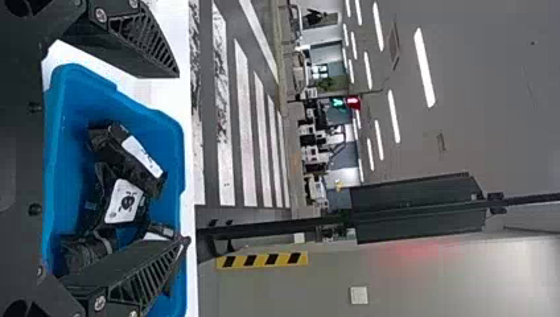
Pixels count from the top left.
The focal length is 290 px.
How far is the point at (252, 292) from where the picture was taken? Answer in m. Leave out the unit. 2.382
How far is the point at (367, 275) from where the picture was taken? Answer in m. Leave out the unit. 2.243
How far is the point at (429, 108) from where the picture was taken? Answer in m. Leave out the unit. 4.471
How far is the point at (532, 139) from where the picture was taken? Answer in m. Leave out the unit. 2.371
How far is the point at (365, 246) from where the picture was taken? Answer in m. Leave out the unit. 2.351
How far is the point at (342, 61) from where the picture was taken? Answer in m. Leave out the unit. 7.973
